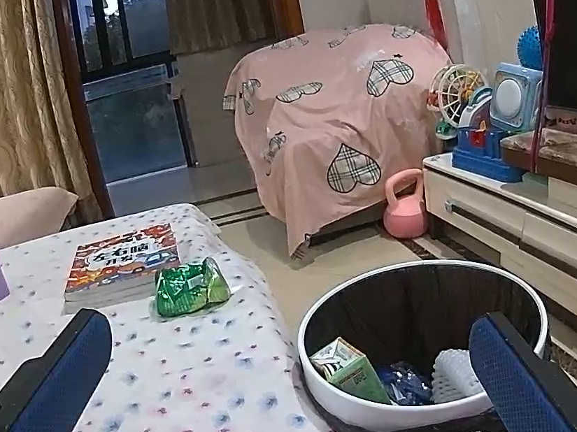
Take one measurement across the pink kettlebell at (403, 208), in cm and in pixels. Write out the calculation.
Physical size: about 25.8 cm
Endpoints: (401, 171), (406, 237)
Size in pixels = sqrt((406 - 401)^2 + (237 - 171)^2) = 66 px
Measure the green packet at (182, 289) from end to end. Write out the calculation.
Physical size: about 7.9 cm
Endpoints: (155, 296), (224, 279)
Size in pixels = sqrt((224 - 155)^2 + (296 - 279)^2) = 71 px
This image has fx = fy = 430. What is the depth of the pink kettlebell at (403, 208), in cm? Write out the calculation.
Depth = focal length * physical size / size in pixels = 430 * 25.8 / 66 = 168.1 cm
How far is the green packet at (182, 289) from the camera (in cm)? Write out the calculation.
Depth = focal length * physical size / size in pixels = 430 * 7.9 / 71 = 47.8 cm
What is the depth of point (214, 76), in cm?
370.6
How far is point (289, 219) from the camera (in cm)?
159.5
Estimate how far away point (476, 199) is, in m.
1.231
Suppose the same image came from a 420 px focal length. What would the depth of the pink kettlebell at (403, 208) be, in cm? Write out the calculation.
Depth = focal length * physical size / size in pixels = 420 * 25.8 / 66 = 164.2 cm
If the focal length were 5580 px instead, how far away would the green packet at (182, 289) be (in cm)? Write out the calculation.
Depth = focal length * physical size / size in pixels = 5580 * 7.9 / 71 = 620.9 cm
